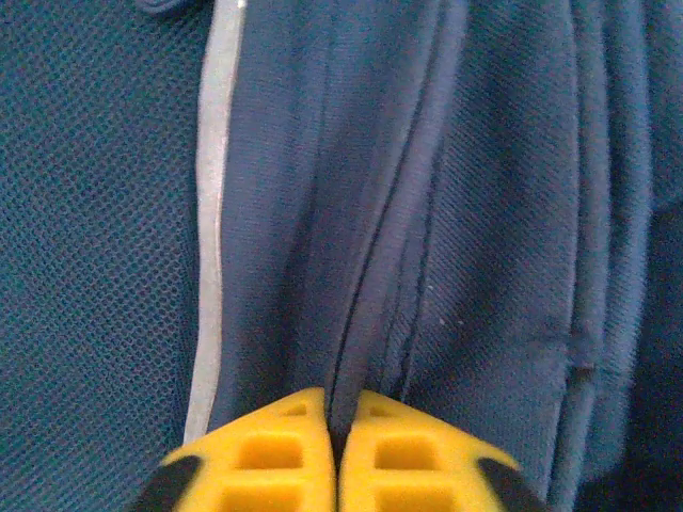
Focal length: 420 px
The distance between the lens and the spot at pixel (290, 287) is 10.4 cm.
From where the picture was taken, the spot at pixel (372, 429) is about 7.2 cm away.
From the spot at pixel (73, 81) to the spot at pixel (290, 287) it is 7.1 cm.
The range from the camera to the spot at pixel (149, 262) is 10.0 cm.
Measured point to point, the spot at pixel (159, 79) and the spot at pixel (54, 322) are 6.4 cm apart.
